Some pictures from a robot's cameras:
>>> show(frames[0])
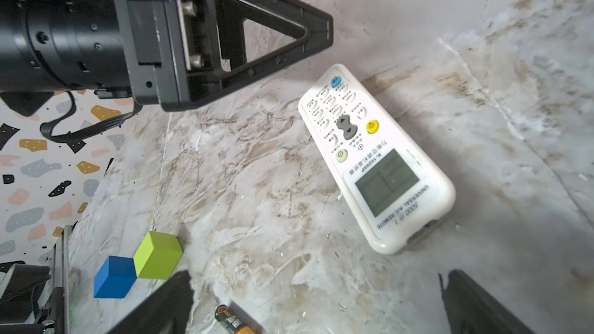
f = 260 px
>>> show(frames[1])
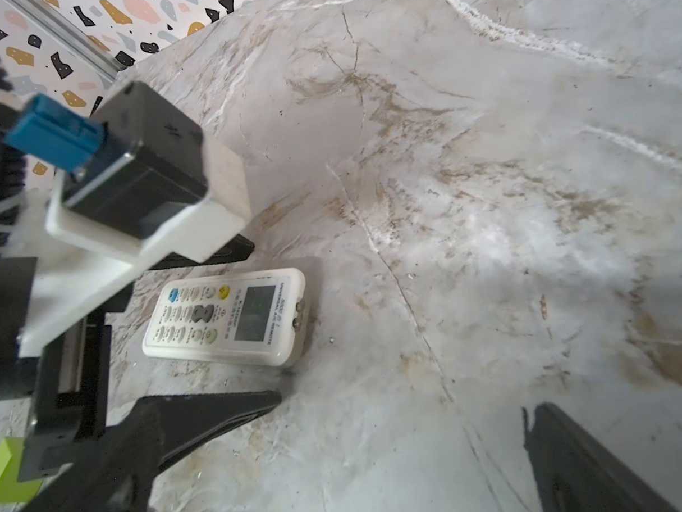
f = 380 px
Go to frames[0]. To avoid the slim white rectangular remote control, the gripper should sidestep left.
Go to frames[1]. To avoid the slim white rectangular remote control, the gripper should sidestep right.
